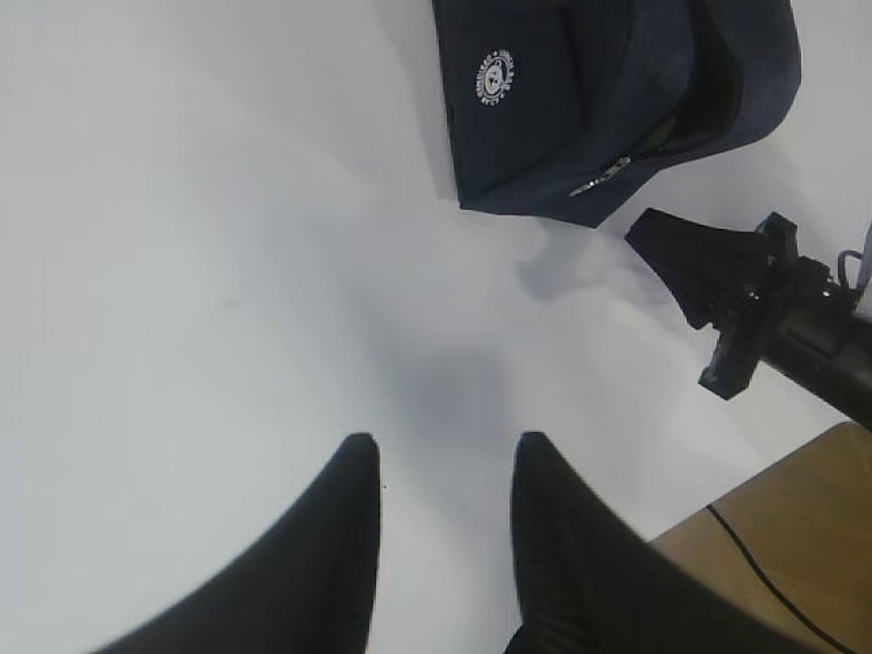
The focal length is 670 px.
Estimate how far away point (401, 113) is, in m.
0.48
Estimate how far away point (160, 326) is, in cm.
41.2
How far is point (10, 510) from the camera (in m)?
0.37
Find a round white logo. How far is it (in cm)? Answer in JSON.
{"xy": [495, 78], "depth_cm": 39.5}
